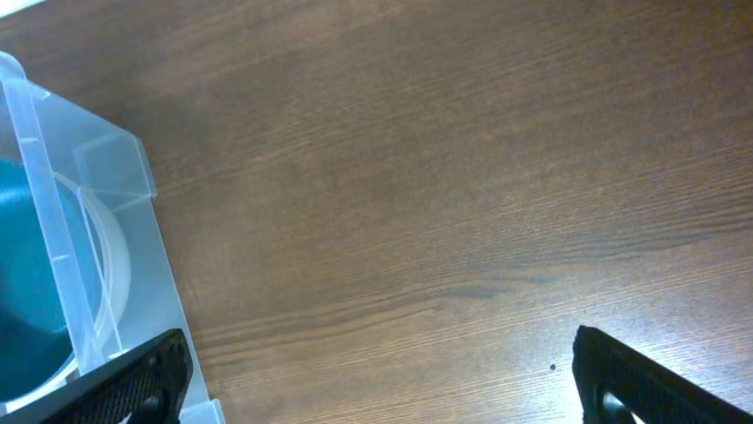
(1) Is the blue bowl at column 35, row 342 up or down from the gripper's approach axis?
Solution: down
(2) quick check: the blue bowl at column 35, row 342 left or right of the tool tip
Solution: left
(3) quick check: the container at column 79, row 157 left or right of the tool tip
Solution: left
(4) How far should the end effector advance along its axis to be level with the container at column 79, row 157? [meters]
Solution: 0.218
